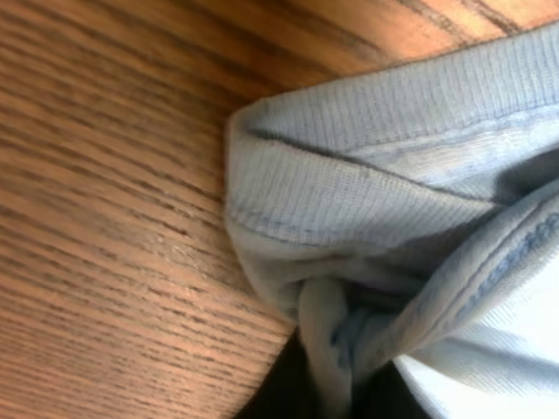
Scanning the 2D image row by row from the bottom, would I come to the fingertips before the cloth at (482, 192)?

yes

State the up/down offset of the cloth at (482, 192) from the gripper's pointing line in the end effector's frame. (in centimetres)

up: 3.6

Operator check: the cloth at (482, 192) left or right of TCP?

right

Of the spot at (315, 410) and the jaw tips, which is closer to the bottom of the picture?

the spot at (315, 410)

